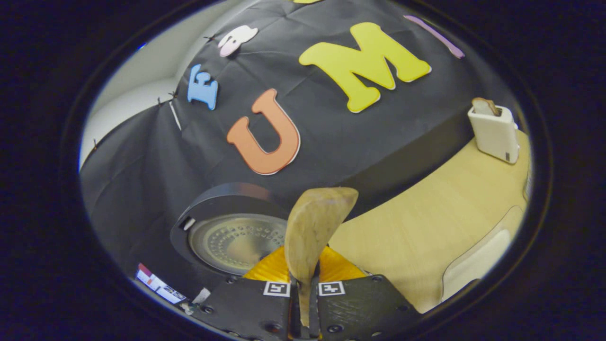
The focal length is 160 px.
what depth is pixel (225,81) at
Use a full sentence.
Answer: Pixel (225,81) is at a depth of 502 mm.
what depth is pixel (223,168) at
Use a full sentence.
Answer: Pixel (223,168) is at a depth of 697 mm.
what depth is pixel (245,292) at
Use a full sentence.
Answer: Pixel (245,292) is at a depth of 58 mm.
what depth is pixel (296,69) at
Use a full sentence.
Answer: Pixel (296,69) is at a depth of 400 mm.
